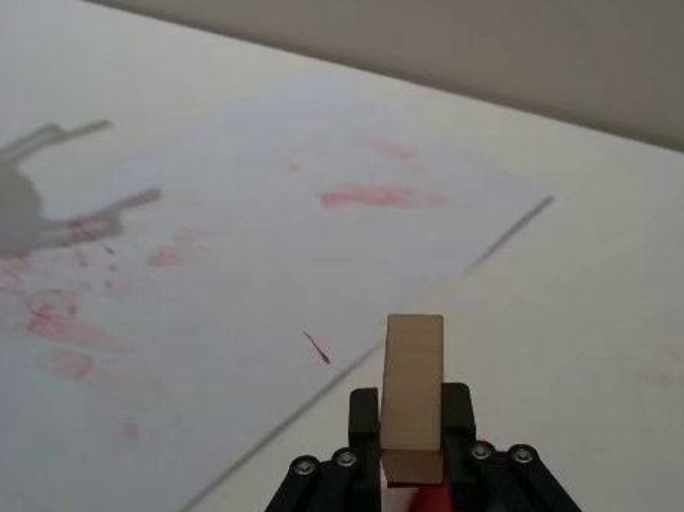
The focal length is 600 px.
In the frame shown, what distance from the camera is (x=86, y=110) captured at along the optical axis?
41.5 cm

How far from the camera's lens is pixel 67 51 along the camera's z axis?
0.469 metres

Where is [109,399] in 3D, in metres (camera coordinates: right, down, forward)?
(-0.099, 0.061, 0.261)

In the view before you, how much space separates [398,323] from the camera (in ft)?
0.588

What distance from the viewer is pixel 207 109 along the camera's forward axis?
0.415m

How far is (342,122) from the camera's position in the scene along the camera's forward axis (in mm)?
402

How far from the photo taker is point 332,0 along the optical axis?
0.425m

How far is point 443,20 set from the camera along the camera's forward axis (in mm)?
394

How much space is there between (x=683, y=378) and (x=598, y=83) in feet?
0.676

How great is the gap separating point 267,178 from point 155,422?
6.43 inches

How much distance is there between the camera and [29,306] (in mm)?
297

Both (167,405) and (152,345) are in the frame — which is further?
(152,345)

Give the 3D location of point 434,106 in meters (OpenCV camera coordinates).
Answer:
(0.065, -0.105, 0.411)

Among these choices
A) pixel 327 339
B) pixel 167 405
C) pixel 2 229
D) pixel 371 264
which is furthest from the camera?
pixel 2 229

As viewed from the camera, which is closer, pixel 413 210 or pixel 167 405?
pixel 167 405

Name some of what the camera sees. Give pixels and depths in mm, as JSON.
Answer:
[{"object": "stamp", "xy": [413, 389], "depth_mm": 166}]

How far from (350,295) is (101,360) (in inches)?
4.61

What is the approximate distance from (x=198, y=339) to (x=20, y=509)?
0.093 meters
